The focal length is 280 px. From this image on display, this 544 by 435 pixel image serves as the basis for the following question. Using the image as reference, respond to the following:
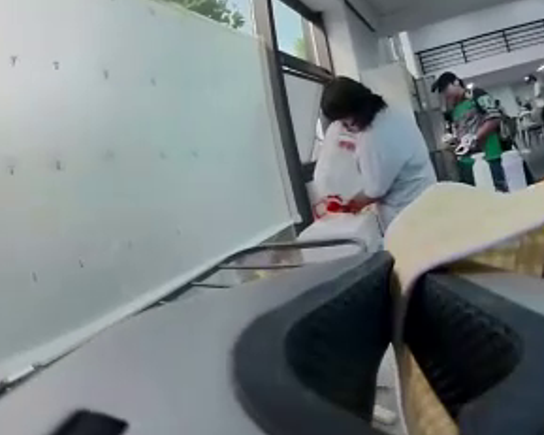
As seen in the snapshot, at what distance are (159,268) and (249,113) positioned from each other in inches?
36.67

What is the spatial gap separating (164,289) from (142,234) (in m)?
0.22

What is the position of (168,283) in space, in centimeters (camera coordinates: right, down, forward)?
(-40.6, 26.4, 122.7)

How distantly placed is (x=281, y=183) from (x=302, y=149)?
1.241ft

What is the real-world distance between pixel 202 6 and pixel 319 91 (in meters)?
1.29

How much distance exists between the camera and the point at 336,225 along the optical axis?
4.074 feet

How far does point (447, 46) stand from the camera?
11.342 ft

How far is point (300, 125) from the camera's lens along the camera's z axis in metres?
2.07

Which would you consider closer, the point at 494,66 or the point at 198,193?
the point at 198,193

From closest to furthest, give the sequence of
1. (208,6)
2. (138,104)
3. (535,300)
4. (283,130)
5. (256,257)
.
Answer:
(535,300) < (256,257) < (138,104) < (208,6) < (283,130)

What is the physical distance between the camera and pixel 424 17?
2542mm

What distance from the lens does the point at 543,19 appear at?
2214 mm

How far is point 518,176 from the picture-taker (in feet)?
2.81

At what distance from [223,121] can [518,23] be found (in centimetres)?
473.2

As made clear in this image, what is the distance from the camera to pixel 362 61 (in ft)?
7.90

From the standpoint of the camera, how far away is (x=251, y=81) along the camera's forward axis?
1.64 m

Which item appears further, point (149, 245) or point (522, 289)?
point (149, 245)

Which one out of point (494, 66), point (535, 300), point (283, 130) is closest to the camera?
point (535, 300)

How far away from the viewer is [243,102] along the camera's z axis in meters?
1.60

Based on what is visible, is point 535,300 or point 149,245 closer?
point 535,300

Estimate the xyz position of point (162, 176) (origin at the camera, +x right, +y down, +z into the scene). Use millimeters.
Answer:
(-446, -148, 1227)

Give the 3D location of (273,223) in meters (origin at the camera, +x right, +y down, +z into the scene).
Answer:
(0.010, 0.032, 1.755)

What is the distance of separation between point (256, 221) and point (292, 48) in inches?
57.27
